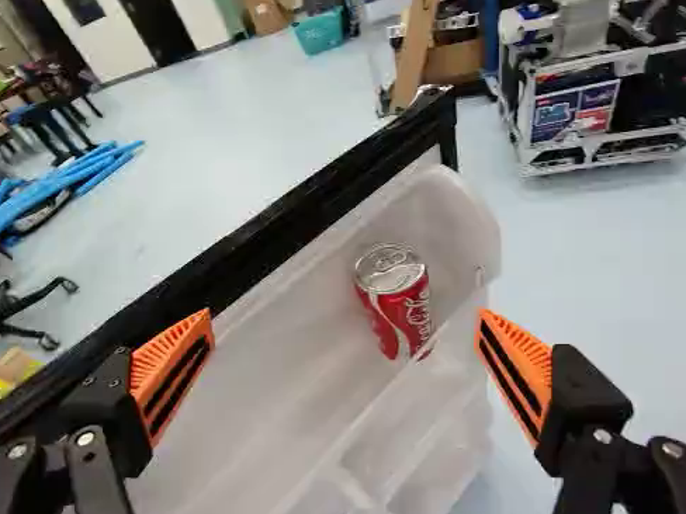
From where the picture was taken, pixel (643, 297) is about 0.93m away.
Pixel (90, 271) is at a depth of 1.78m.
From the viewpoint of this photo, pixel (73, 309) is 1.58m away.
